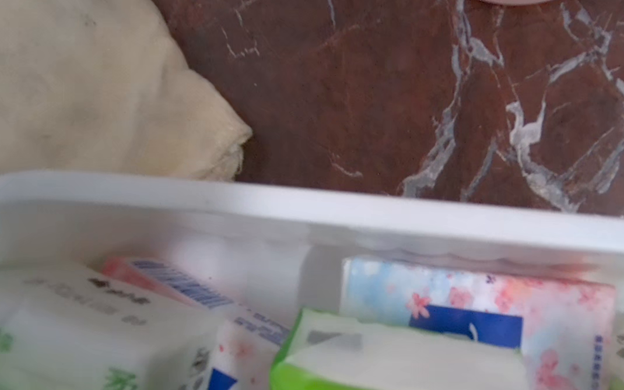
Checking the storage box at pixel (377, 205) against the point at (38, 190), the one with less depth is the storage box at pixel (377, 205).
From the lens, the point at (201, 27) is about 164 mm away.
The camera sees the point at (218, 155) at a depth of 141 mm.
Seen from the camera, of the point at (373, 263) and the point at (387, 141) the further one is the point at (387, 141).
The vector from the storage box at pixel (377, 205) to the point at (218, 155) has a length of 82 mm.
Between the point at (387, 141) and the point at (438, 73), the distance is 28 mm.
